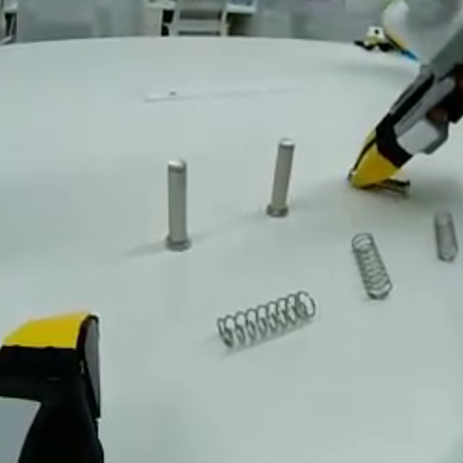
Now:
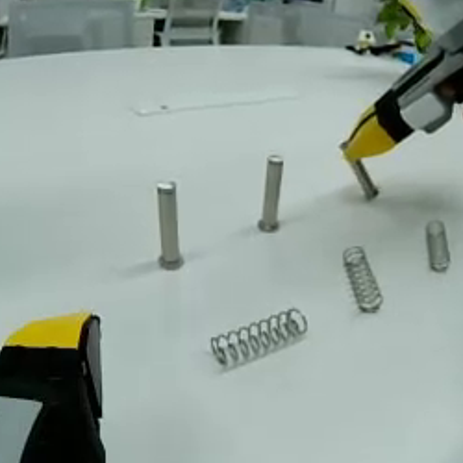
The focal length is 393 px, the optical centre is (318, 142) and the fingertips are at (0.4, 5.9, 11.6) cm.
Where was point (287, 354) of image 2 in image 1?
[294, 338]
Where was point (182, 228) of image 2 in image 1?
[190, 210]
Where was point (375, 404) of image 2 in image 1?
[381, 391]
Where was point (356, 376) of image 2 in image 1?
[363, 362]
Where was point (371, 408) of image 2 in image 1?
[378, 394]
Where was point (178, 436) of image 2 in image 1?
[182, 419]
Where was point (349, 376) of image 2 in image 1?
[356, 362]
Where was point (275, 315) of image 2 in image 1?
[283, 298]
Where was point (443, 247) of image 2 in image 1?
[451, 237]
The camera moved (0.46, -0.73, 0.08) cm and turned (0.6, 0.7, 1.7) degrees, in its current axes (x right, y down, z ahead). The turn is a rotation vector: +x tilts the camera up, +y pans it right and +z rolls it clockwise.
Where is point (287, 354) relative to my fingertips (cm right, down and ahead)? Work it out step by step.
In image 1: (294, 338)
Lens distortion: too large to triangulate
Depth ≈ 18.4 cm
Right of the camera ≈ -1.7 cm
Down from the camera ≈ 11.1 cm
Offset = (right, down, depth) − fingertips = (-1.7, 11.1, 18.4) − (0.4, 5.9, 11.6) = (-2.1, 5.2, 6.8) cm
Would the fingertips close on that exact spot? no
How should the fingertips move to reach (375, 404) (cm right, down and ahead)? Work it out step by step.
In image 1: (381, 391)
Lens distortion: too large to triangulate
Depth ≈ 15.9 cm
Right of the camera ≈ 2.7 cm
Down from the camera ≈ 12.8 cm
Offset = (right, down, depth) − fingertips = (2.7, 12.8, 15.9) − (0.4, 5.9, 11.6) = (2.3, 6.9, 4.3) cm
Would the fingertips close on that exact spot? no
